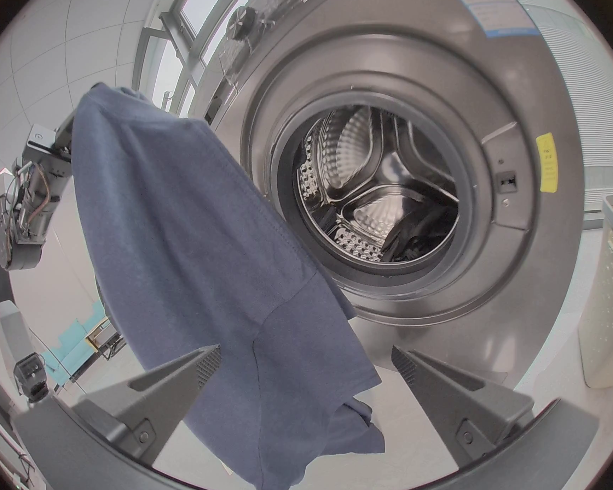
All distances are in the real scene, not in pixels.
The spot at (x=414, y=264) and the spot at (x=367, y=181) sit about 12 inches from each other.
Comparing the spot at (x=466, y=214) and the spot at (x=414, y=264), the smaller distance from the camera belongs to the spot at (x=466, y=214).
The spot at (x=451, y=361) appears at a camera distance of 10 inches.
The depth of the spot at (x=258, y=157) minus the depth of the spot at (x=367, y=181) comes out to -8 inches.
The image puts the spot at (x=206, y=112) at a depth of 11 inches.
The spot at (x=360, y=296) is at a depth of 13 inches.
